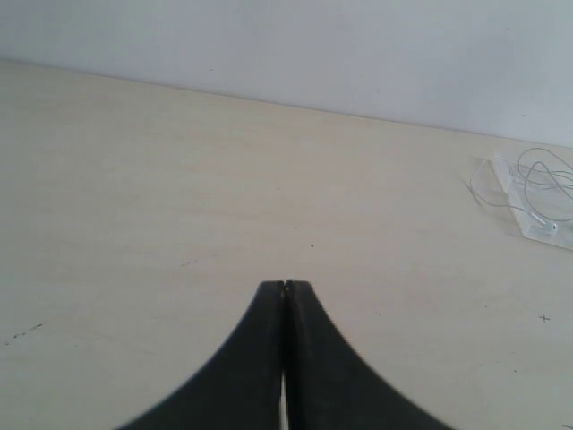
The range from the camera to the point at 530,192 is 59.9 cm.
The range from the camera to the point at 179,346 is 30.9 cm.
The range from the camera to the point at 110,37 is 61.2 cm.
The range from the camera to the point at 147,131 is 54.1 cm.
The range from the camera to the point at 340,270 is 40.3 cm.
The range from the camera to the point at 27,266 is 34.1 cm.
